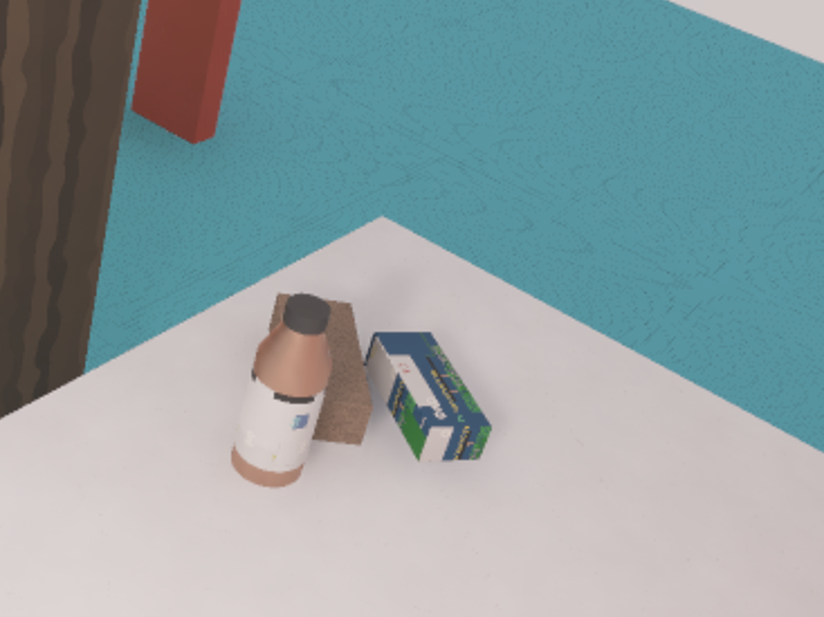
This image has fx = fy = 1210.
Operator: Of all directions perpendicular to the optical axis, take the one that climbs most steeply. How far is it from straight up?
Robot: About 31 deg
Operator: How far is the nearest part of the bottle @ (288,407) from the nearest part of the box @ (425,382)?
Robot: About 9.2cm
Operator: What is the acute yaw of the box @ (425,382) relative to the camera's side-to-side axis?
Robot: About 67 deg
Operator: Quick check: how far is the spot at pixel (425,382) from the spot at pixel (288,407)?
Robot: About 16.6cm
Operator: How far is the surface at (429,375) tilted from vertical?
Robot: About 90 deg
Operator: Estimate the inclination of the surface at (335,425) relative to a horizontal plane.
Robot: About 90 deg
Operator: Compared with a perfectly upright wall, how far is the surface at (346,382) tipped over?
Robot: About 90 deg
